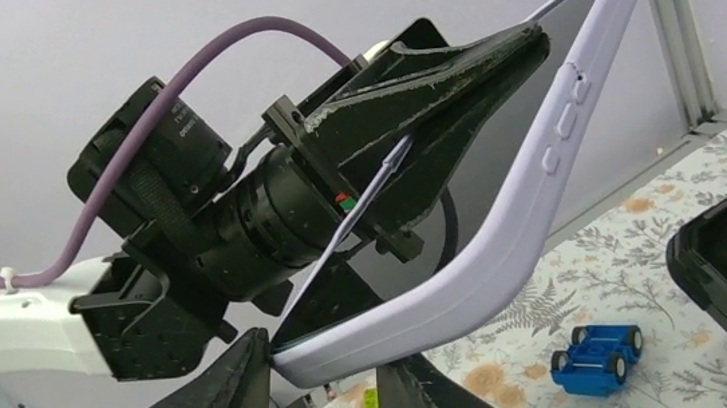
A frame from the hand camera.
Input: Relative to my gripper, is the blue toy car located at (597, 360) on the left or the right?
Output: Right, judging by the image.
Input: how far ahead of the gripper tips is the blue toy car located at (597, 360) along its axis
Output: Around 0.18 m forward.
